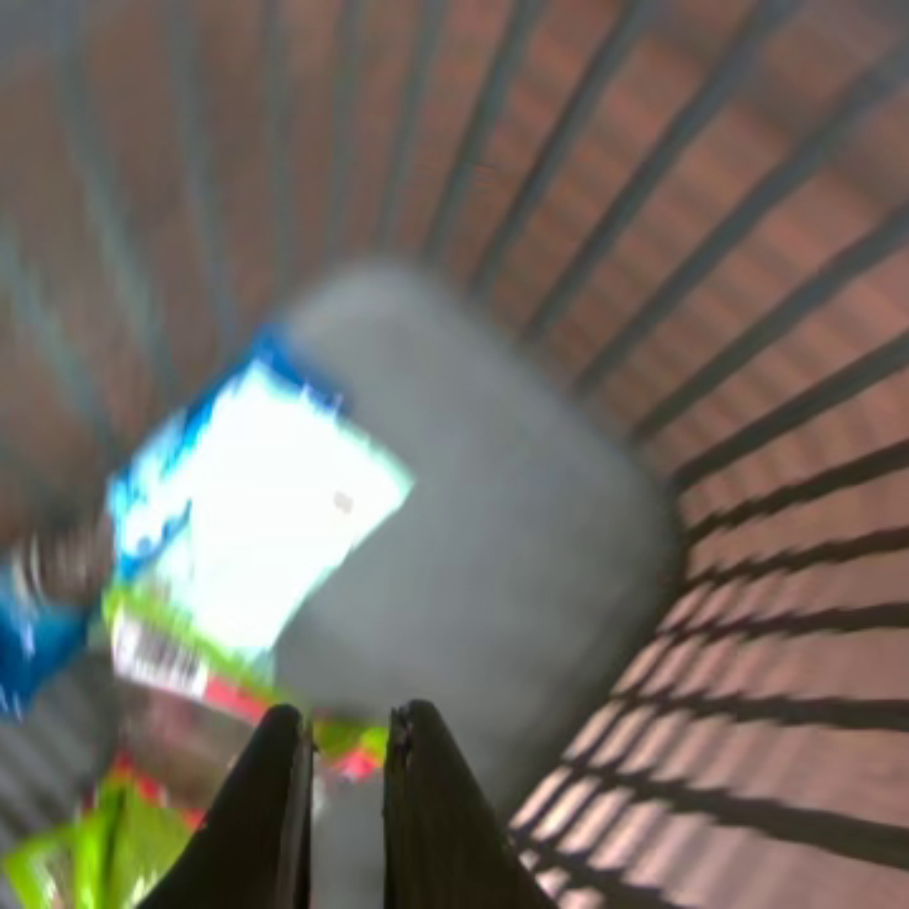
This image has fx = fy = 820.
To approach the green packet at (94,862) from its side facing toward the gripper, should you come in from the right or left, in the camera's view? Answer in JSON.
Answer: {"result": "right"}
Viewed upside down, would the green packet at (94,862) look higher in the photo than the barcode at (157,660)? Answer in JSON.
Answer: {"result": "yes"}
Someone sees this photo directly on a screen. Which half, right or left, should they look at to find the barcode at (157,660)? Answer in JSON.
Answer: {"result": "left"}
